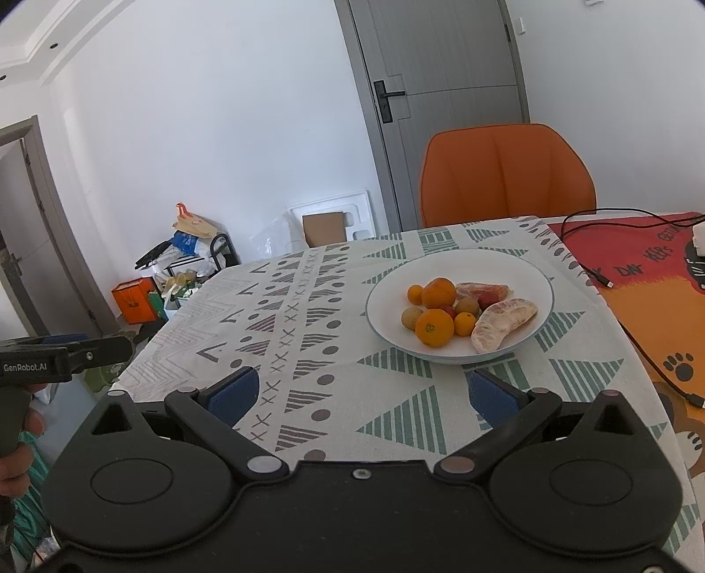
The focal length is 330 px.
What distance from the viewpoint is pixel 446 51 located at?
4.330 ft

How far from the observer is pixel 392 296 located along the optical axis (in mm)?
401

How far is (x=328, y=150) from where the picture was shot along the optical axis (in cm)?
167.4

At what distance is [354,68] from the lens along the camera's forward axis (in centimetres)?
141.8

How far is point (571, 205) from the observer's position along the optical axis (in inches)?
27.47

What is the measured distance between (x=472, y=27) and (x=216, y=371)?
185.7 centimetres

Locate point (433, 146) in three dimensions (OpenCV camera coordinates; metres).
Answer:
(0.179, -0.369, 0.766)

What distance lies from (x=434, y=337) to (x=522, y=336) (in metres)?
0.088

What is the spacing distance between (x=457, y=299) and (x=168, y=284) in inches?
83.56

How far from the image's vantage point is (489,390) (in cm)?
10.5

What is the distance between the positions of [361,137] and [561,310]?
5.122ft

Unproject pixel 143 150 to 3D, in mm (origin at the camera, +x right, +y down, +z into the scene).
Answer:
(-1465, -949, 1697)

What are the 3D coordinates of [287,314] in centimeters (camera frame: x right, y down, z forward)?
(-10.4, 3.1, 45.3)

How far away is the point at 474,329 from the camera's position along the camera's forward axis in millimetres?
318

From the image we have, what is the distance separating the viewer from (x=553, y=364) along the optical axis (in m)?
0.275

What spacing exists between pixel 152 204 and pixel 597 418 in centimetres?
247.0

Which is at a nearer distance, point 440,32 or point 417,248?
point 417,248

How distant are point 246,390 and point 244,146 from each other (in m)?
1.913

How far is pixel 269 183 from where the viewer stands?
1799mm

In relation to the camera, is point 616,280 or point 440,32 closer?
point 616,280

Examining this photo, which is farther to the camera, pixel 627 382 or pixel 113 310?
pixel 113 310

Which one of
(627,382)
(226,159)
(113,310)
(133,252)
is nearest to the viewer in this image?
(627,382)

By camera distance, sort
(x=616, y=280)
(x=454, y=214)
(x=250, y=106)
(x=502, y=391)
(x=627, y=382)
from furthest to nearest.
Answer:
1. (x=250, y=106)
2. (x=454, y=214)
3. (x=616, y=280)
4. (x=627, y=382)
5. (x=502, y=391)
